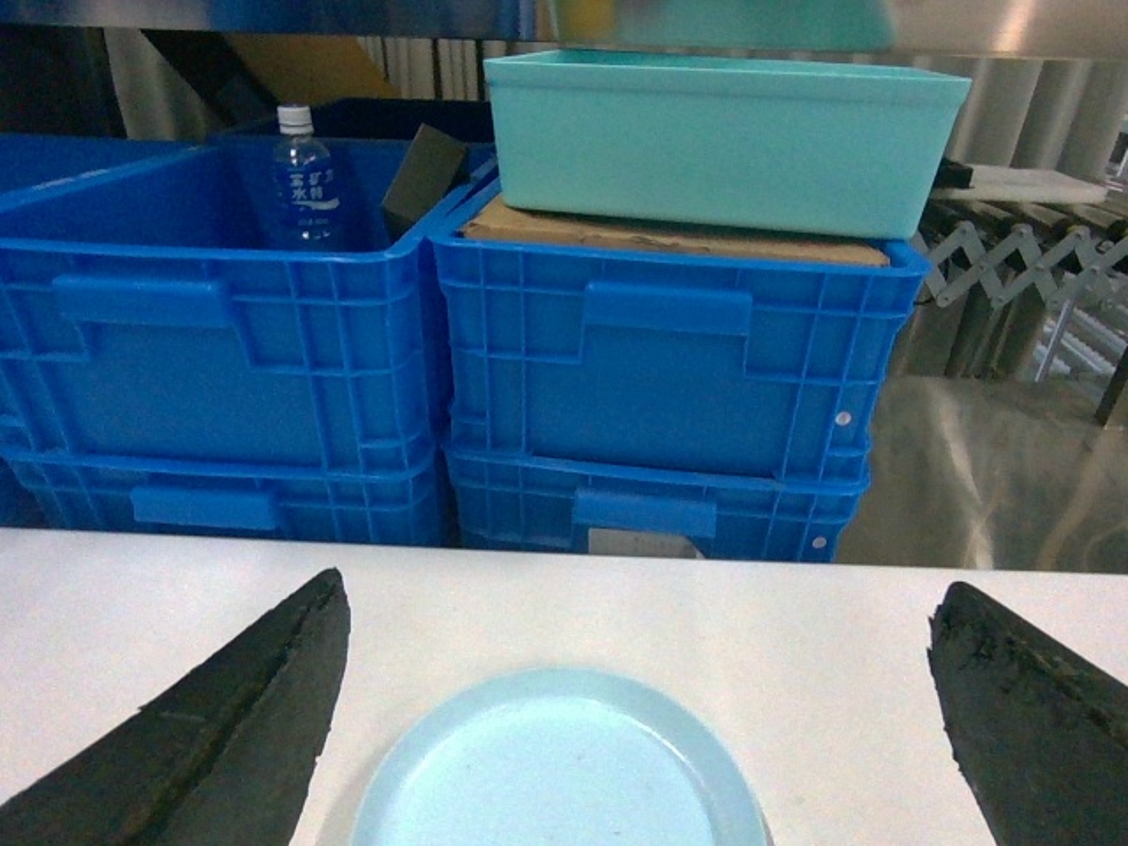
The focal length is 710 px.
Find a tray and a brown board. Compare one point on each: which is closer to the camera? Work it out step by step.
Tray: at (561, 764), depth ≈ 35.6 cm
Brown board: at (670, 235), depth ≈ 48.3 cm
Depths: 35.6 < 48.3
Closer to the camera: tray
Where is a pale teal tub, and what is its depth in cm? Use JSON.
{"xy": [723, 133], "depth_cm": 45.8}
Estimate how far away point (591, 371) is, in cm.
47.2
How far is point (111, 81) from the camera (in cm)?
102.9
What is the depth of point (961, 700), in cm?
9.2
